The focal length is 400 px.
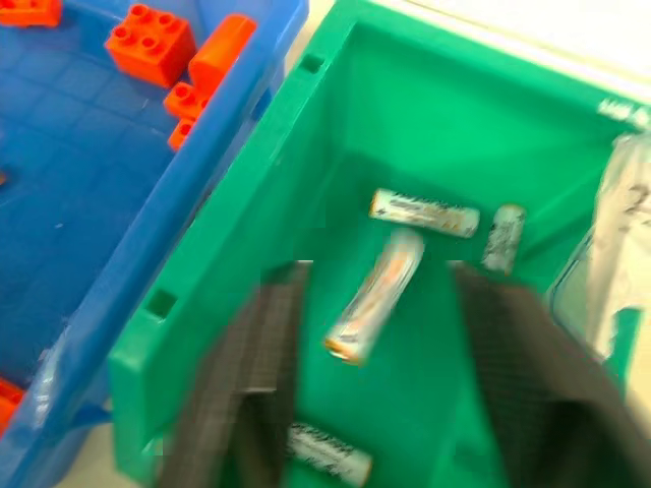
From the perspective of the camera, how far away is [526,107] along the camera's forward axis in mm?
151

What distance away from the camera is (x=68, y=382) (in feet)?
0.369

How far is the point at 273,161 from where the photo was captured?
128mm

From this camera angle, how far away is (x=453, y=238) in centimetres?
22.0

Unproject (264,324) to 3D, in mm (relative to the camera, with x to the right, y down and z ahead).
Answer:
(-10, 15, 72)

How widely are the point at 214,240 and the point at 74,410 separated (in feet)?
0.214

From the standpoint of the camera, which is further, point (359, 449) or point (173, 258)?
point (359, 449)

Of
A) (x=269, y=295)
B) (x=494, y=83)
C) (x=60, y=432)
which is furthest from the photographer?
(x=494, y=83)

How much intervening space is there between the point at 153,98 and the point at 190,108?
32 mm

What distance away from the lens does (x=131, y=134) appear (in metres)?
0.225

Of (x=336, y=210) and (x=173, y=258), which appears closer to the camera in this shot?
(x=173, y=258)

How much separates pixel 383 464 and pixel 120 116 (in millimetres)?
230

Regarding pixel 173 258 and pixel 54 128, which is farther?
pixel 54 128

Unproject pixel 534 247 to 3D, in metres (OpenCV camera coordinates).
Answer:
(0.107, 0.002, 0.202)

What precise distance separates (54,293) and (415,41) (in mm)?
197

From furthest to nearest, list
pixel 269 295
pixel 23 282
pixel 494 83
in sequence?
pixel 23 282 → pixel 494 83 → pixel 269 295

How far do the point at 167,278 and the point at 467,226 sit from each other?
0.162 m

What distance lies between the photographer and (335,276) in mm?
208

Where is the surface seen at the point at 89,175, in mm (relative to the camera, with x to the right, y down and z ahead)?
(-128, -37, 215)

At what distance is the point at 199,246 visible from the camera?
0.376 feet

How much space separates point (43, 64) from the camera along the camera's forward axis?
24.0cm

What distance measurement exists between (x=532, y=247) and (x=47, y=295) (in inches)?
9.53

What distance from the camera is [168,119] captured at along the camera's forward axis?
229 mm
